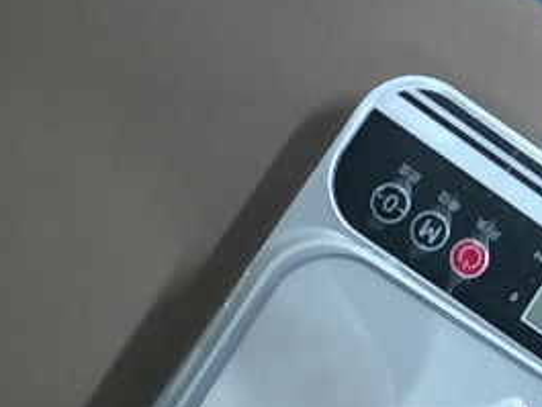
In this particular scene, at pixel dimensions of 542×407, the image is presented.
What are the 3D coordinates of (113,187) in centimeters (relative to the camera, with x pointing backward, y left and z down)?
(-28.8, 4.8, -0.5)

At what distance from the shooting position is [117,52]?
28.7 cm

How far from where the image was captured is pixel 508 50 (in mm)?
304

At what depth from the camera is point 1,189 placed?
0.28 meters

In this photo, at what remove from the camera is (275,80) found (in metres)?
0.29

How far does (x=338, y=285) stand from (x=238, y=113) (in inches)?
2.51

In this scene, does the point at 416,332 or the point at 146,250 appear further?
the point at 146,250

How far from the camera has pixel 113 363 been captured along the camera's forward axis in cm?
29.2

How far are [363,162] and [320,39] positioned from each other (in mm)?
43

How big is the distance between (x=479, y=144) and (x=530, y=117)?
0.03 meters

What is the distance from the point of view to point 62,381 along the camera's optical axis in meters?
0.29

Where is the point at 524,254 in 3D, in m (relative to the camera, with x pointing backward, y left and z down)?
(-0.288, -0.076, 0.015)

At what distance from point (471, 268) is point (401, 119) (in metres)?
0.05

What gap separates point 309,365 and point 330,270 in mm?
27

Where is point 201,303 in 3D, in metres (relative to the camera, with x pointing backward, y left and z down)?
(-0.295, 0.022, 0.031)

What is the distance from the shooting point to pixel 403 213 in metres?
0.28

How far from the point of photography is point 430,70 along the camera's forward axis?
30.1 cm

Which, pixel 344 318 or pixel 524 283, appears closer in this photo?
pixel 344 318

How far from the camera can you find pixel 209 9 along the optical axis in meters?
0.29

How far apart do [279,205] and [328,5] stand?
6.4 cm
